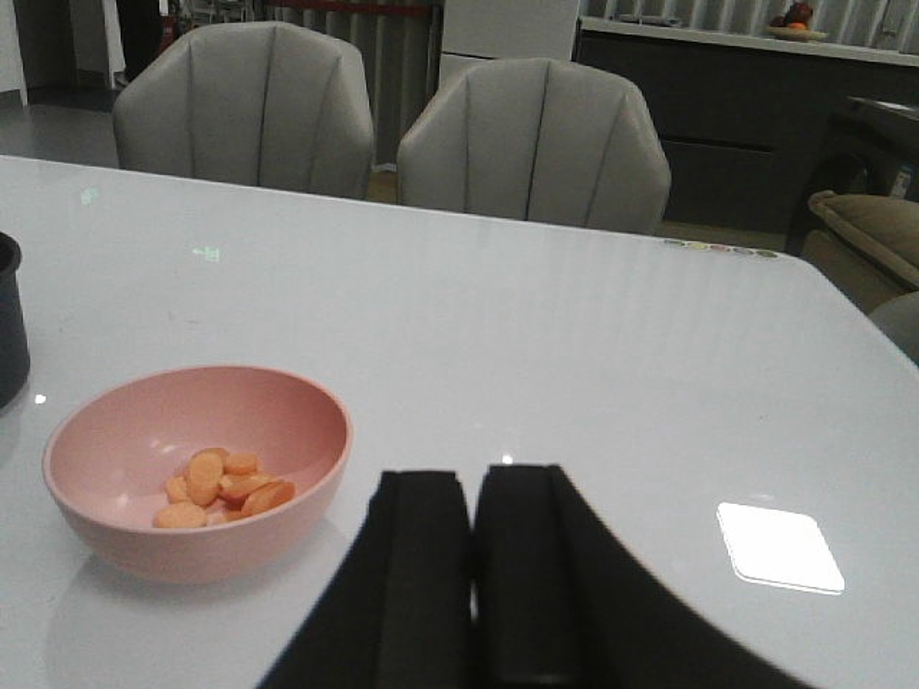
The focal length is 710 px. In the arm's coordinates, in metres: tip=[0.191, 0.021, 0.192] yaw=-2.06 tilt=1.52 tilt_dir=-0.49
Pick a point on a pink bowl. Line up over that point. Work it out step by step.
Pink bowl: pixel (112, 455)
Where the gripper would land: (473, 521)
Error right in the picture ≈ -0.167 m
Error up in the picture ≈ 0.198 m
Picture right, in the arm's axes = (cos(yaw), sin(yaw)) = (cos(-2.06), sin(-2.06)) = (-0.470, -0.883)
Picture up, in the arm's axes = (-sin(yaw), cos(yaw)) = (0.883, -0.470)
Move = error right × picture right + error up × picture up = -0.167 × (-0.470, -0.883) + 0.198 × (0.883, -0.470) = (0.253, 0.054) m
Target = tip + move = (0.191, 0.021) + (0.253, 0.054) = (0.444, 0.075) m
Distance to move = √(0.253² + 0.054²) = 0.259 m
Lined up to begin with (within 0.02 m)? 0.259 ≥ 0.02, so no
